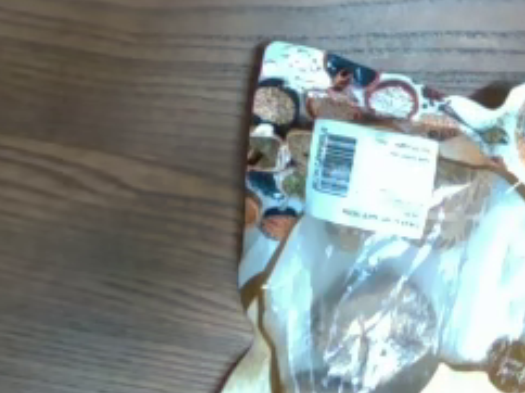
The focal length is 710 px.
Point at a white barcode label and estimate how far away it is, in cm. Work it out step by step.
Position in the image: (369, 187)
Opposite edges: (309, 167), (430, 191)
Apparent size = √((430 − 309)² + (191 − 167)²) = 123 px
Physical size ≈ 5.0 cm
Distance = focal length × physical size ÷ apparent size = 710 × 5.0 ÷ 123 = 28.9 cm
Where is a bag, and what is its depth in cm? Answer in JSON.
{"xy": [432, 198], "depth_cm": 28.8}
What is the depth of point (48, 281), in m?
0.307
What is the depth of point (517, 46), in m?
0.301
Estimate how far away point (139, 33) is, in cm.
29.3
